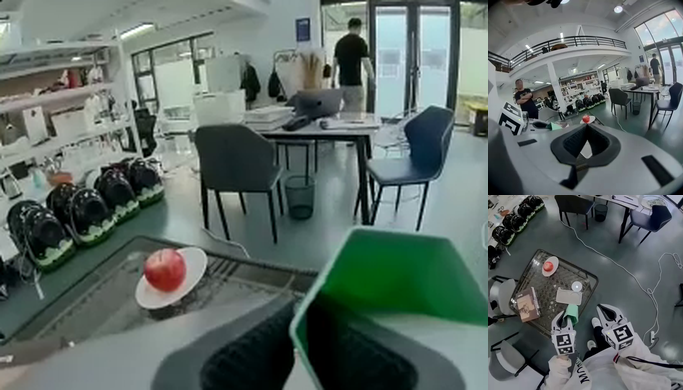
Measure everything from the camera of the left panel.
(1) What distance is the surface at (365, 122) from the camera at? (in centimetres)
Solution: 124.4 centimetres, roughly.
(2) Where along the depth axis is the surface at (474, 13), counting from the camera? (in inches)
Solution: Somewhere near 97.7 inches.
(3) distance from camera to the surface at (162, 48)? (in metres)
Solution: Approximately 6.118 metres.
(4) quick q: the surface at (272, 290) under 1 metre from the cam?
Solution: Yes
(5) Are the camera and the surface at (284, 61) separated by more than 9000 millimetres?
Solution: No
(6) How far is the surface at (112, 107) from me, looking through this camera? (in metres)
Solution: 2.539 metres from the camera.
